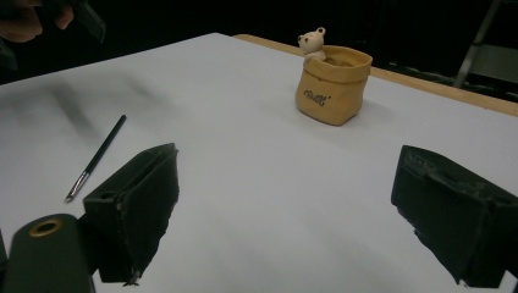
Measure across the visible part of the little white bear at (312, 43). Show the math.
Physical size ≈ 2.6 cm
Edges: (299, 43), (323, 43)
Apparent size = 323 − 299 = 24 px
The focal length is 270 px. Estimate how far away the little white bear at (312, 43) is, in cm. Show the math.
Distance from the camera = focal length × physical size ÷ apparent size = 270 × 2.6 ÷ 24 = 29.2 cm
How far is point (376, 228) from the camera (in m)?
0.212
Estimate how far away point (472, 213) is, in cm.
6.4
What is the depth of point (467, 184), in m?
0.068
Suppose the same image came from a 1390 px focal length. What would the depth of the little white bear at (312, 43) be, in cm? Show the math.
Distance from the camera = focal length × physical size ÷ apparent size = 1390 × 2.6 ÷ 24 = 150.6 cm
